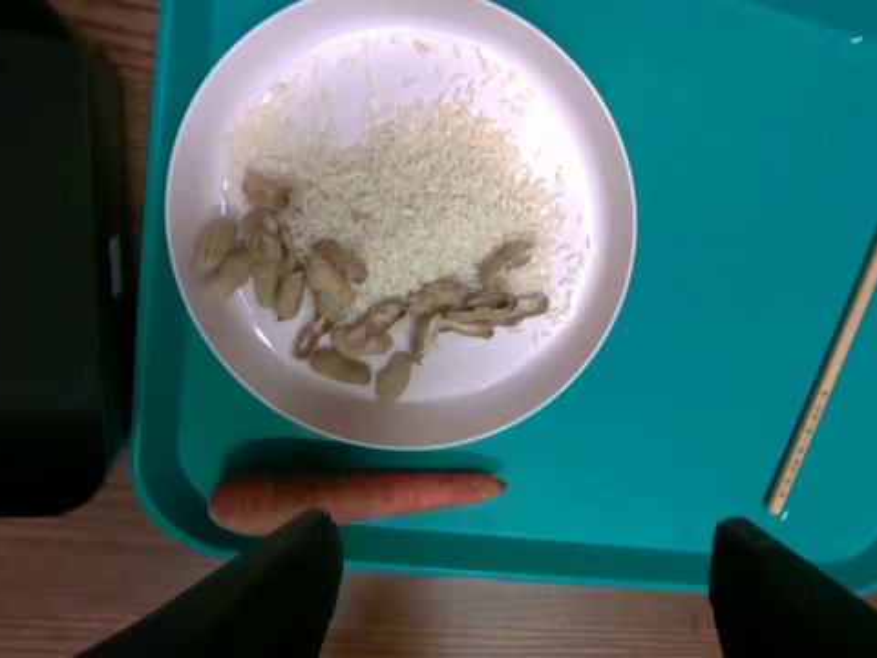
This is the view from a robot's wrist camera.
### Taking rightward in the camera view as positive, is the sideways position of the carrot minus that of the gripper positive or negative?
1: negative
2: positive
1

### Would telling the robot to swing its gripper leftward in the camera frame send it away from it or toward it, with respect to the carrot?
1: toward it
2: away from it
1

